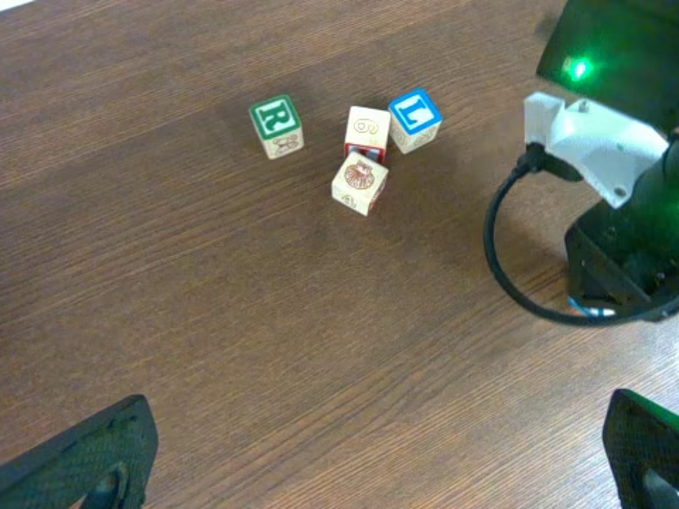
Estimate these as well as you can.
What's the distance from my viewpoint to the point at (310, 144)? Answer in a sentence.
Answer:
From where the picture was taken, the point at (310, 144) is about 36.4 centimetres away.
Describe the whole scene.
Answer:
Several small toy blocks with coloured letters and pictures are spread over a brown wood-grain surface, mostly near the top middle. On the right is a black and white piece of robot equipment with a glowing green light and a looping black cable. Dark gripper tips poke in at the lower left and lower right edges.
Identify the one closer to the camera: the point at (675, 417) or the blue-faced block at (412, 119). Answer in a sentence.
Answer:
The nearer to the camera, of the point at (675, 417) and the blue-faced block at (412, 119), is the point at (675, 417).
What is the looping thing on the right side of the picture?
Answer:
It is a black cable.
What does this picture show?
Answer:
A few small wooden toy blocks sit on a brown wood-grain surface, with a dark robotic device with a green light and a black cable at the right.
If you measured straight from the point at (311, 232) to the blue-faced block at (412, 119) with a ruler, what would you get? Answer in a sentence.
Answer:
The blue-faced block at (412, 119) lies at a distance from the point at (311, 232) of about 11.2 centimetres.
